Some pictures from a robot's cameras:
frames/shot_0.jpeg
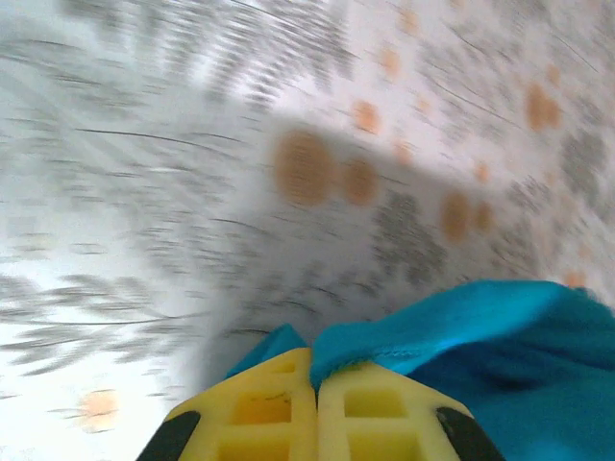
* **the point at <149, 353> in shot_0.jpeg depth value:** 15.7 centimetres.
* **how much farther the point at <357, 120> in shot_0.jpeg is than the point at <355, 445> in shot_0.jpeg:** 16.4 centimetres.
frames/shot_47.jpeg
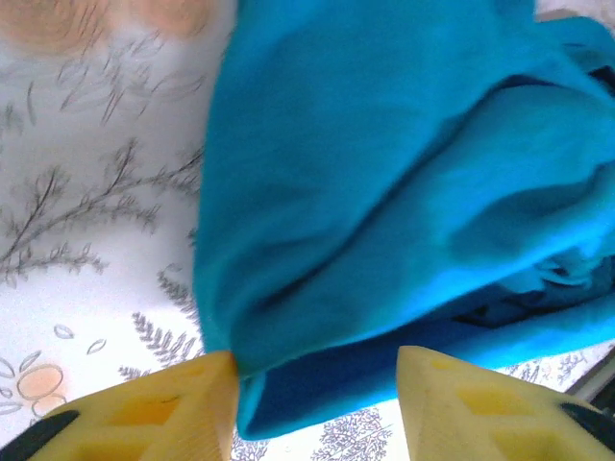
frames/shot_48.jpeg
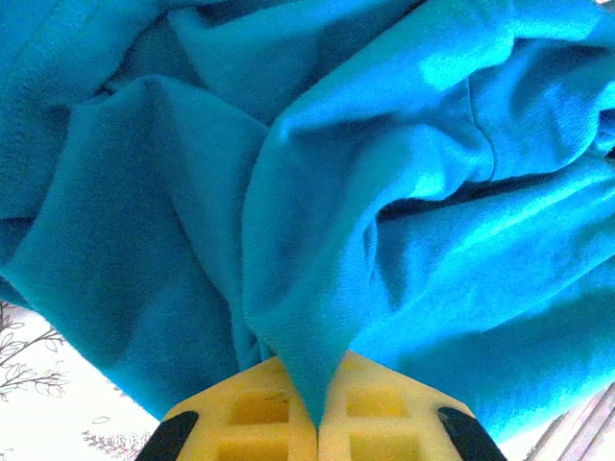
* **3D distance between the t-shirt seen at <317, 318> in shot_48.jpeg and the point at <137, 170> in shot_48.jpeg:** 6.4 centimetres.
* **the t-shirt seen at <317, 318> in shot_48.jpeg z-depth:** 7.3 centimetres.
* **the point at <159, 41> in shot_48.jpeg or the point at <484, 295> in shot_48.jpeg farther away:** The point at <484, 295> in shot_48.jpeg.
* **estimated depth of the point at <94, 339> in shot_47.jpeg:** 13.6 centimetres.
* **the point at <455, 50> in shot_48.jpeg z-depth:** 10.2 centimetres.
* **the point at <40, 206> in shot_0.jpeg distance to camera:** 13.2 centimetres.
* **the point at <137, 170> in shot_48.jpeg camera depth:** 9.9 centimetres.
